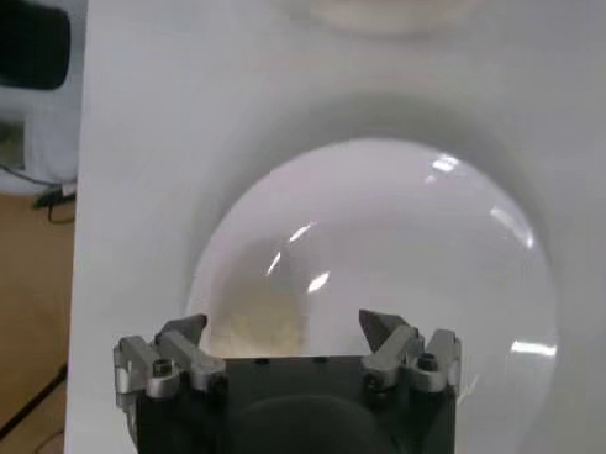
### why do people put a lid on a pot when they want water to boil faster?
the lid traps heat and steam, so the water warms up quicker.

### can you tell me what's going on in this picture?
a dark gripper with two grey fingers is hovering over a shiny white dish on a pale table. there's a blurry yellowish patch in the dish near the left finger, and part of another pale item shows at the top. off to the left you can see a brown floor with some dark cables.

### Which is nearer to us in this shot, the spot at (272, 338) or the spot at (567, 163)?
the spot at (272, 338)

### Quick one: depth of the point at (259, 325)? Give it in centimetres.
around 34.0 cm

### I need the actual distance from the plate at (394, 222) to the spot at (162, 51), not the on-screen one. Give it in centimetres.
around 25.4 cm

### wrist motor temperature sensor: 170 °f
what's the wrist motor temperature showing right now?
the wrist motor temperature is reading 170 °f.

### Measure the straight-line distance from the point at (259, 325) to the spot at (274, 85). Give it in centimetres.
around 20.9 cm

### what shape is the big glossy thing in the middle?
round

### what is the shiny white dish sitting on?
a pale table

